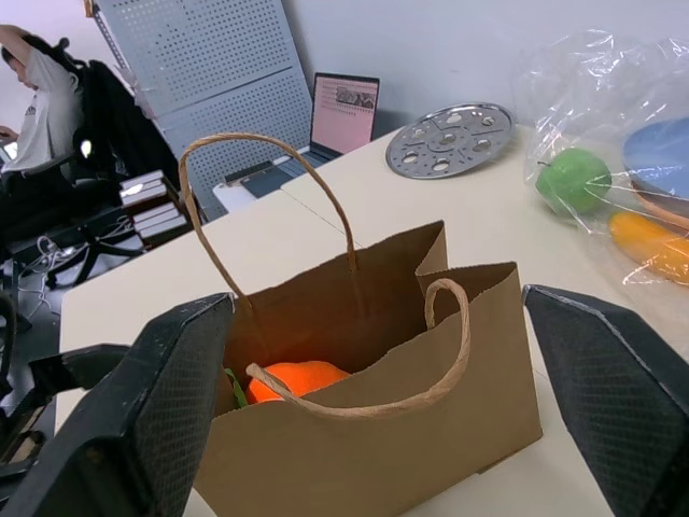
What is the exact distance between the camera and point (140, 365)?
0.067m

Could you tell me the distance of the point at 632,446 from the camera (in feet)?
0.216

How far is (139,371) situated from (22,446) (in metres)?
0.221

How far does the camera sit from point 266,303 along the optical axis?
0.285 metres

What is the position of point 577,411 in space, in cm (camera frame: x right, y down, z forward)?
(4.6, 2.9, 8.0)

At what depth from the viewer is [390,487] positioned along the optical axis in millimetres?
261

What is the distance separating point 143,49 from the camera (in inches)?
43.12

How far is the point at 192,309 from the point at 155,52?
125.1 centimetres

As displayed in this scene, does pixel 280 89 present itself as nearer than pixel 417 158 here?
No

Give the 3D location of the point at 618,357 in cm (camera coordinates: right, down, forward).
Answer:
(4.6, 1.6, 6.8)

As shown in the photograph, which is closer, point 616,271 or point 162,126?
point 616,271

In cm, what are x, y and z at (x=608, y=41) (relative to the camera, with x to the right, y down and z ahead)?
(29.0, -23.5, 44.7)

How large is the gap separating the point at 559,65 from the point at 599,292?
275 millimetres

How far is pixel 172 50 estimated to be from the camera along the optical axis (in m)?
1.121

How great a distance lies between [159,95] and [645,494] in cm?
131.4

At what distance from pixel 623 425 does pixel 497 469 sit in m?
0.254

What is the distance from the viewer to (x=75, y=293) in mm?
633

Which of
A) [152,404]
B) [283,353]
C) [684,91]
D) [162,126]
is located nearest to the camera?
[152,404]

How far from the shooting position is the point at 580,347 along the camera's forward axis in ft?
0.260

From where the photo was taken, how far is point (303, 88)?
1295 mm

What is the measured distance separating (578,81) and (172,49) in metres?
1.027

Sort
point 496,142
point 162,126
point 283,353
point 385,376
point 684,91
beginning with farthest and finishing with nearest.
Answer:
point 162,126
point 496,142
point 684,91
point 283,353
point 385,376

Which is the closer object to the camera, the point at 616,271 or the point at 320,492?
the point at 320,492
